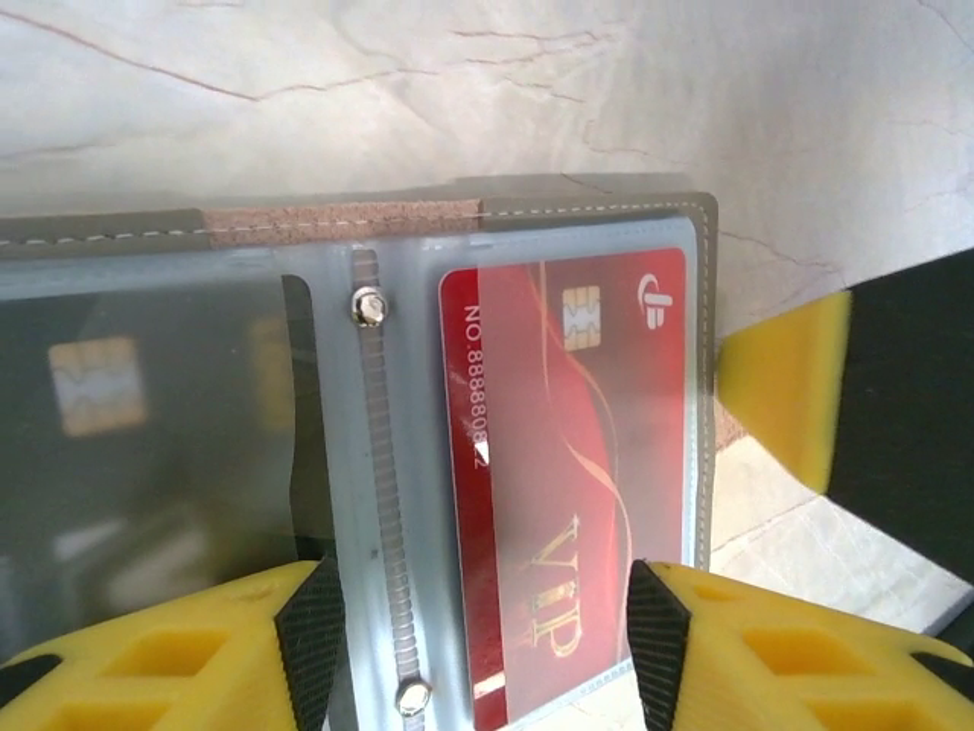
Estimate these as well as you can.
* **the grey card holder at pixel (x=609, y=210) axial distance ahead of gripper (millimeters):** 56
* **the red credit card at pixel (x=571, y=457) from gripper fingertips (millimeters):** 31
* **wrist-cam end effector alignment to the grey card holder (millimeters):** 26 to the right; 48 up
* **lateral and vertical gripper move to the dark card at pixel (x=152, y=442) (millimeters):** 45 to the left; 28 up
